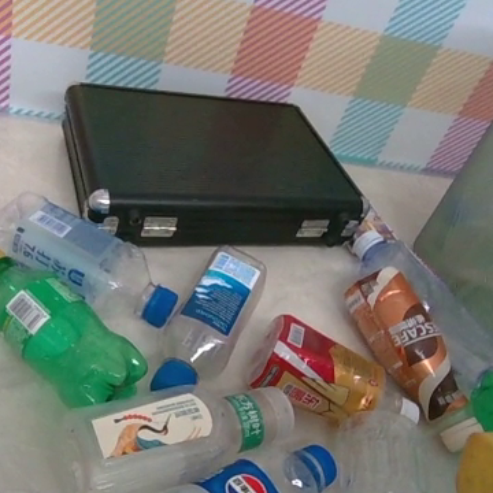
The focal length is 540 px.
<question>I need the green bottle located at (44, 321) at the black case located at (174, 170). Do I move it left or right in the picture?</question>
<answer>right</answer>
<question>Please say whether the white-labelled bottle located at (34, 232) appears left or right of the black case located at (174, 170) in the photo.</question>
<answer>left</answer>
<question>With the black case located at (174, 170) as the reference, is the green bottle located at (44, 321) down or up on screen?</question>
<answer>down</answer>
